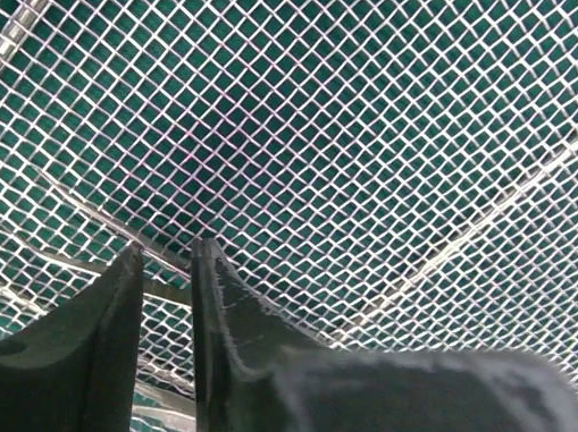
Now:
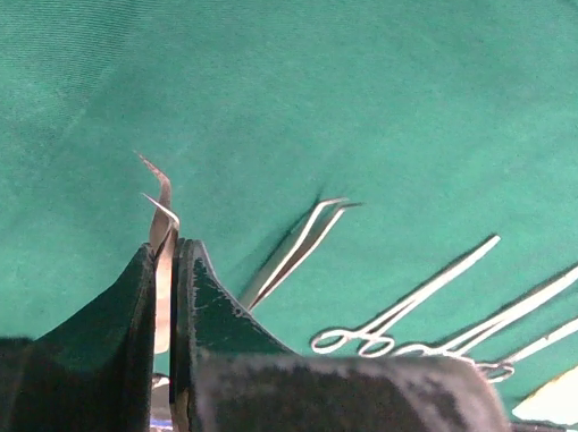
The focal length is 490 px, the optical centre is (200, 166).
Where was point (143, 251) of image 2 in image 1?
on the gripper
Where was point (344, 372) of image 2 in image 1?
on the gripper
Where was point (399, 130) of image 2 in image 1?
out of view
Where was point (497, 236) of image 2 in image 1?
out of view
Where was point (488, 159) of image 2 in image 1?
out of view
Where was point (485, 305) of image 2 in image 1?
out of view
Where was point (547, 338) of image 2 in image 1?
out of view
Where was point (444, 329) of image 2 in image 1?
out of view
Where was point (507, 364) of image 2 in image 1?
out of view
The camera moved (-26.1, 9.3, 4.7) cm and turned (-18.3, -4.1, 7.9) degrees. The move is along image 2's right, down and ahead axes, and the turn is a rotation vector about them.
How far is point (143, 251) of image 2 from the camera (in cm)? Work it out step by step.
Same point in image 1: it moves with the camera, so can't triangulate
Estimated depth ≈ 13.0 cm
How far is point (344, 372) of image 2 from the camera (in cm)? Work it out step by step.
Same point in image 1: it moves with the camera, so can't triangulate
Estimated depth ≈ 3.3 cm
